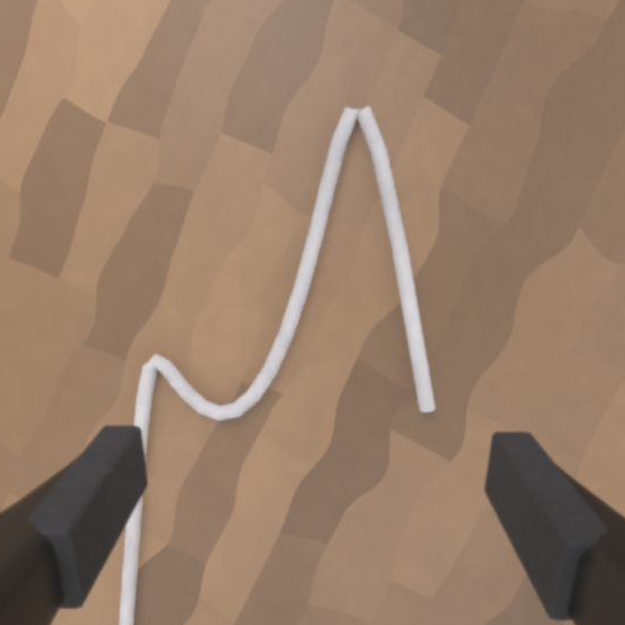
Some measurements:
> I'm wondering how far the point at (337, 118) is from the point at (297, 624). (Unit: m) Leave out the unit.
0.179
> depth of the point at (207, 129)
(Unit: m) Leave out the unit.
0.160
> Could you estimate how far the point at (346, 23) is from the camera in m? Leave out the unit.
0.153
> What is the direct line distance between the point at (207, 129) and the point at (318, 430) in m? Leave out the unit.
0.112
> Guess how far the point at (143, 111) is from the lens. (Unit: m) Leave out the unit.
0.162
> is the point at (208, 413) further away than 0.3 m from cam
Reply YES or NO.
NO
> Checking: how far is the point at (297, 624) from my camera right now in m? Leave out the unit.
0.166
